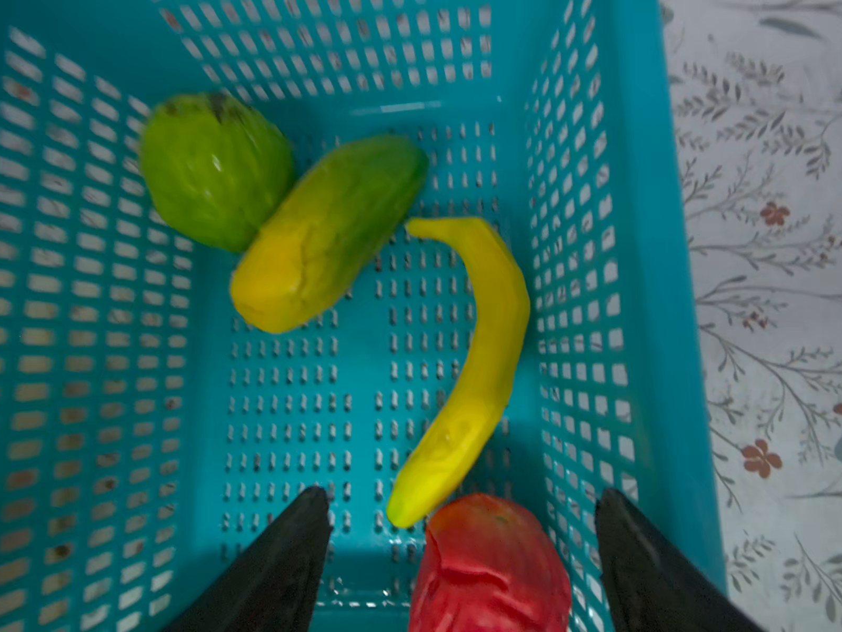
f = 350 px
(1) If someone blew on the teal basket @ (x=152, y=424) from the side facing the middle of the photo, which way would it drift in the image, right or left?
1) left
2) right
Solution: 1
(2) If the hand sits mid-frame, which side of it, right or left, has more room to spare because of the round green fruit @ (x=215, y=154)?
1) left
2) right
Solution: 2
